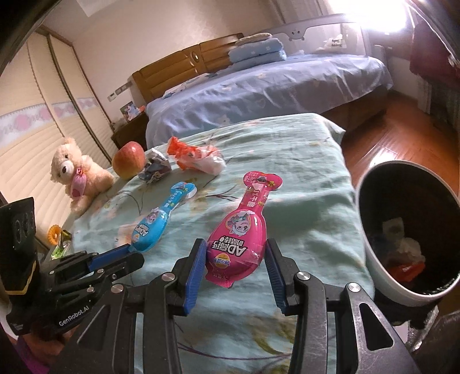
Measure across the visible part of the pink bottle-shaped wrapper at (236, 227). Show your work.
Real span ≈ 3.5 cm
Opposite edges: (220, 223), (266, 235)
Span in the image = √((266 − 220)² + (235 − 223)²) = 48 px
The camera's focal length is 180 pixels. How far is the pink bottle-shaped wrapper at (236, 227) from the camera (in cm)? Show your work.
Distance from the camera = focal length × real span / span in the image = 180 × 3.5 / 48 = 13.1 cm
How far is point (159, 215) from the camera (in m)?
0.175
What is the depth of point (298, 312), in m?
0.063
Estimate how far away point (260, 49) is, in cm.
117.4
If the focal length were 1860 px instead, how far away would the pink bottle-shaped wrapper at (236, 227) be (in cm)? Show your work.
Distance from the camera = focal length × real span / span in the image = 1860 × 3.5 / 48 = 135.6 cm
